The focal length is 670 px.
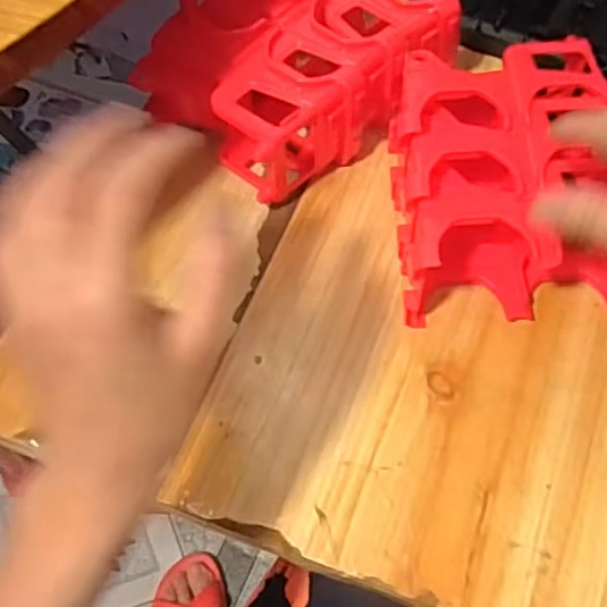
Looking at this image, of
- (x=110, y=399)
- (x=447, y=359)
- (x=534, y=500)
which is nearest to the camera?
(x=110, y=399)

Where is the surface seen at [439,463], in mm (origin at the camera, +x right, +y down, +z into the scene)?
(80, 94, 395)

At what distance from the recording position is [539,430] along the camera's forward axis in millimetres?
405

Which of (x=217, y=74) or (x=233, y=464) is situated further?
(x=217, y=74)

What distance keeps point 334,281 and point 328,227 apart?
4.4cm

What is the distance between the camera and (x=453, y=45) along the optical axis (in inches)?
19.01

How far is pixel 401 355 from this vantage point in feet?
1.402

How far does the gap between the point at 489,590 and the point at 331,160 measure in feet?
0.958

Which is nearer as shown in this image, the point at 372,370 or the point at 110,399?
the point at 110,399

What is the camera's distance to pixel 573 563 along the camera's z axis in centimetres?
37.1

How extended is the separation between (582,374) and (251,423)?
0.690ft

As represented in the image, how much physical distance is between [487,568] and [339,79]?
306mm

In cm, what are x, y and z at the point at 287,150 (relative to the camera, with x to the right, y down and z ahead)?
(-1.1, -11.0, 48.4)

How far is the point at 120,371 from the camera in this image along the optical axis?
0.796ft

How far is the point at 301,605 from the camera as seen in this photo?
1.537 ft

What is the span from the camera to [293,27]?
458 mm

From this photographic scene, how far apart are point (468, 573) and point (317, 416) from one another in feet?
0.398

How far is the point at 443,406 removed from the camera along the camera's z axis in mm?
411

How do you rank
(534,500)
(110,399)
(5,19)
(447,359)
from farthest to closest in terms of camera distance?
1. (447,359)
2. (534,500)
3. (5,19)
4. (110,399)

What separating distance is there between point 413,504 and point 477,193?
0.193 meters

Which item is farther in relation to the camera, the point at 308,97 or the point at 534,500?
the point at 308,97

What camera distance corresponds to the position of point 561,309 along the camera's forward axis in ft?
1.455

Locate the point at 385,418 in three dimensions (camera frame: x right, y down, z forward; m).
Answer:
(0.050, 0.070, 0.410)
